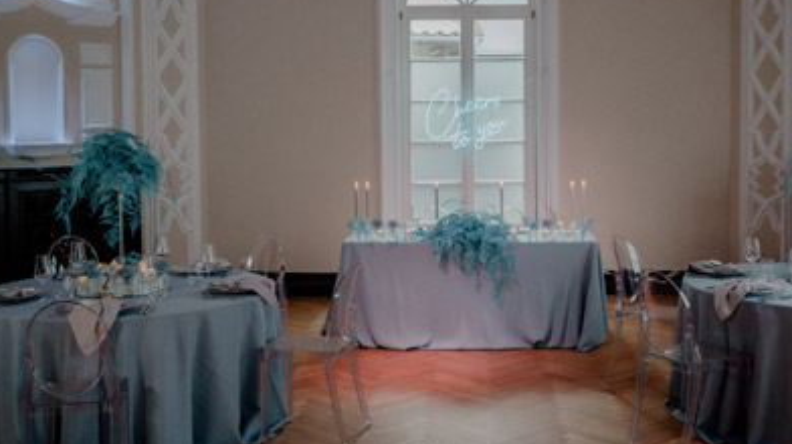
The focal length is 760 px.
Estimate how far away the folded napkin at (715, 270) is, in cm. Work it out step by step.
Opposite edges: (688, 265), (750, 273)
Real size ≈ 36.7 cm
Apparent size = √((750 − 688)² + (273 − 265)²) = 63 px
Distance from the camera = focal length × real size ÷ apparent size = 760 × 36.7 ÷ 63 = 442.7 cm
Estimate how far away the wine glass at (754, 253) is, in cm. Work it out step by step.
Opposite edges: (752, 235), (752, 270)
Real size ≈ 19.6 cm
Apparent size = 270 − 235 = 35 px
Distance from the camera = focal length × real size ÷ apparent size = 760 × 19.6 ÷ 35 = 425.6 cm
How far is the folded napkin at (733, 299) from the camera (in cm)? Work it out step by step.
Opposite edges: (748, 280), (719, 319)
Real size ≈ 25.5 cm
Apparent size = √((748 − 719)² + (319 − 280)²) = 49 px
Distance from the camera = focal length × real size ÷ apparent size = 760 × 25.5 ÷ 49 = 395.5 cm
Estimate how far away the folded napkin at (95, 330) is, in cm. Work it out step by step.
Opposite edges: (88, 300), (88, 356)
Real size ≈ 25.5 cm
Apparent size = 356 − 300 = 56 px
Distance from the camera = focal length × real size ÷ apparent size = 760 × 25.5 ÷ 56 = 346.1 cm
